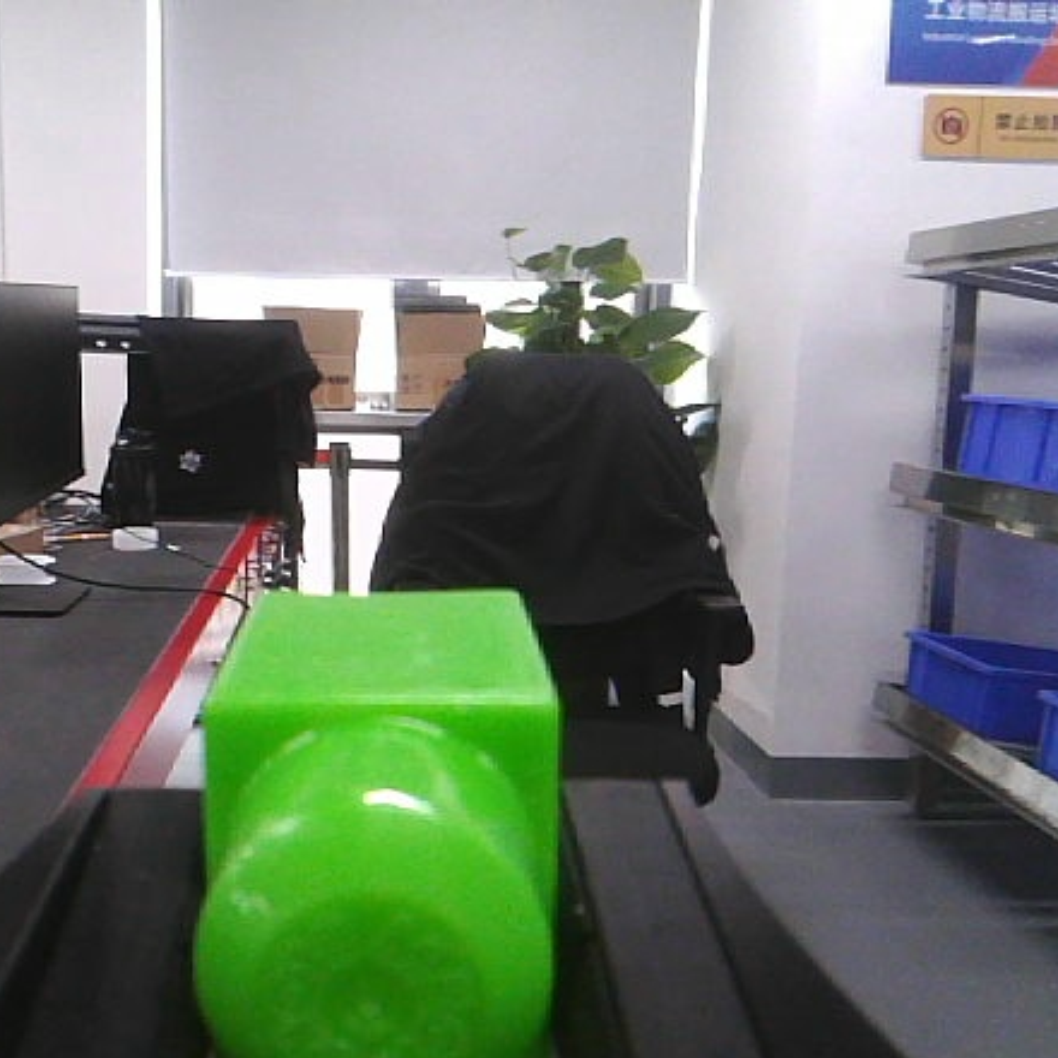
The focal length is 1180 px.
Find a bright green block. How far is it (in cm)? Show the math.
Location: (381, 732)
Endpoints: (209, 870), (553, 875)
Size in the image = √((553 - 209)² + (875 - 870)²) = 344 px
Real size ≈ 2.6 cm
Depth = focal length × real size / size in the image = 1180 × 2.6 / 344 = 8.9 cm
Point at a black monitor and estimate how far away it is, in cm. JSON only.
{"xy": [18, 407], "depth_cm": 155.7}
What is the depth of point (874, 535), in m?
2.73
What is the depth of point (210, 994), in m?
0.08
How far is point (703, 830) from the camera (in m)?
0.10
